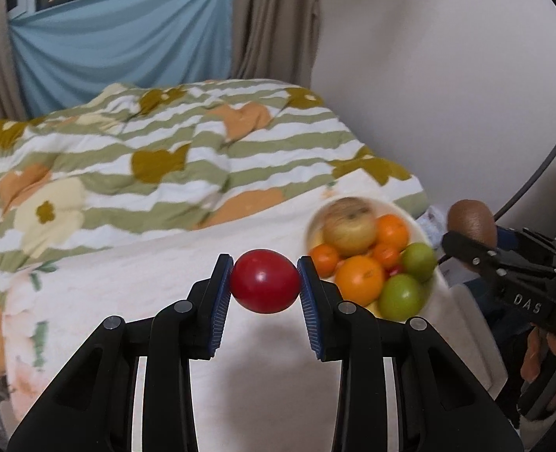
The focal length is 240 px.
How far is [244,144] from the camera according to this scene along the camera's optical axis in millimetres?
732

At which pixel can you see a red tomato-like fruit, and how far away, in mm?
(265, 281), 102 mm

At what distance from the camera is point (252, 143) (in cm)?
74.0

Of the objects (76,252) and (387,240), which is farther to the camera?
(76,252)

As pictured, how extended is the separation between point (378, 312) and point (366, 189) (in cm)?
21.1

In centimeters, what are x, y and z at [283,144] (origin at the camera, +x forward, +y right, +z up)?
(75.3, 1.9, 26.5)

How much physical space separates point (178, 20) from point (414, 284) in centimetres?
143.4

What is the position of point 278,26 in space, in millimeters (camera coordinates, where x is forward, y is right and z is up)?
(960, 16, 1046)

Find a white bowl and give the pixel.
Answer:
[438,277]

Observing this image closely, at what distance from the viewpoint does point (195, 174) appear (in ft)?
1.737

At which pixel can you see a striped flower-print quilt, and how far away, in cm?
(130,148), 58.0 cm

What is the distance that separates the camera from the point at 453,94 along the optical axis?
526mm

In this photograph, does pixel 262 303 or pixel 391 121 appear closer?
pixel 262 303

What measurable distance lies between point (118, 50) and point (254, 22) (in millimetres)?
746

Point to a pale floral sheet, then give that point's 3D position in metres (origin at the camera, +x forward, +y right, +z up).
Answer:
(142,274), at (0.257, -0.163, -0.063)

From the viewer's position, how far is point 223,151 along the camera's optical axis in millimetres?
678

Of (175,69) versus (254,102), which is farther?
(175,69)

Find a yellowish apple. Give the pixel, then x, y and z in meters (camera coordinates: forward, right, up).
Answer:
(350, 226), at (0.265, 0.082, -0.002)

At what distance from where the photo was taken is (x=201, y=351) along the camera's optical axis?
67 millimetres

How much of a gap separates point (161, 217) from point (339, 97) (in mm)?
998

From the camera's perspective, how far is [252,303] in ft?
0.338

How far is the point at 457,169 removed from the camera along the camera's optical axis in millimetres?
619
